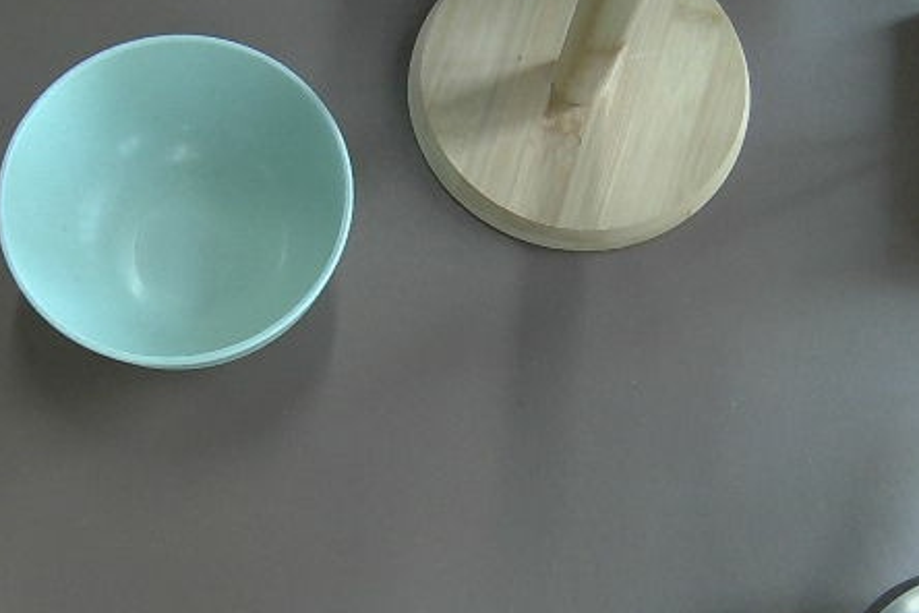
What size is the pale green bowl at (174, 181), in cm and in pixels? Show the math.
Physical size ≈ 13.4 cm
Edges: (4, 158), (345, 243)
Size in the image = √((345 − 4)² + (243 − 158)²) = 351 px
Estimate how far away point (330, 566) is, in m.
0.387
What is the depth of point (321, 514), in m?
0.392
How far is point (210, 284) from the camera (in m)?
0.405
